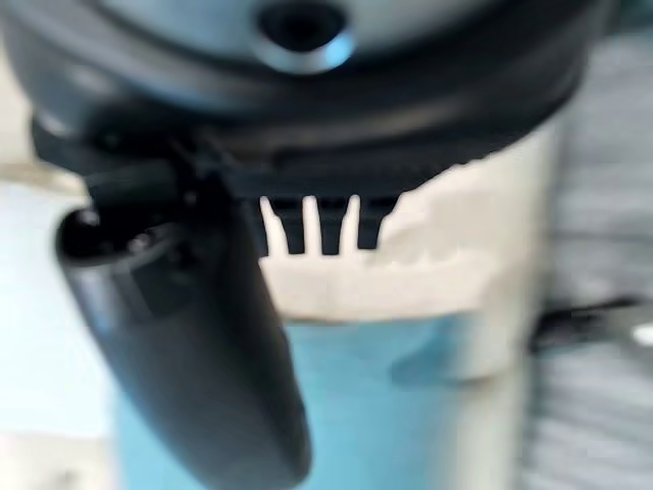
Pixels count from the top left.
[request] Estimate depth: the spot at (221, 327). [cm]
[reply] 6.0 cm.
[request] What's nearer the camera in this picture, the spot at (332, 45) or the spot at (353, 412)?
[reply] The spot at (332, 45).
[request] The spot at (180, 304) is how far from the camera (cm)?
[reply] 5.4 cm.
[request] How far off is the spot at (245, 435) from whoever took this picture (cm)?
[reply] 7.1 cm.
